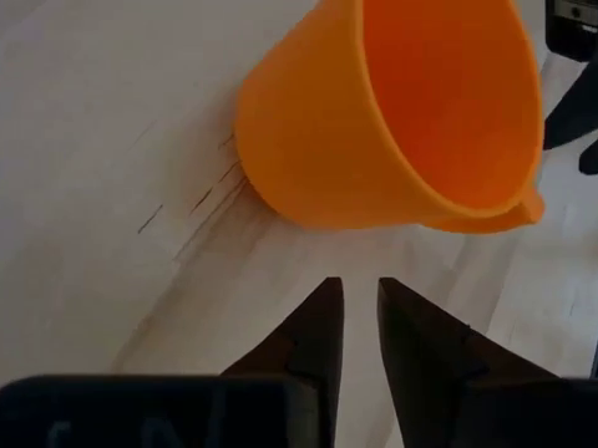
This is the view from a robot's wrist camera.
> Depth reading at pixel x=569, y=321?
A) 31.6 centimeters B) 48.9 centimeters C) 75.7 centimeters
A)
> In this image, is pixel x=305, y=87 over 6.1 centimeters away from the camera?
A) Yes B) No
A)
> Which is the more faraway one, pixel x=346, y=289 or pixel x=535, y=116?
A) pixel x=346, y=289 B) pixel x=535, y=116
A)
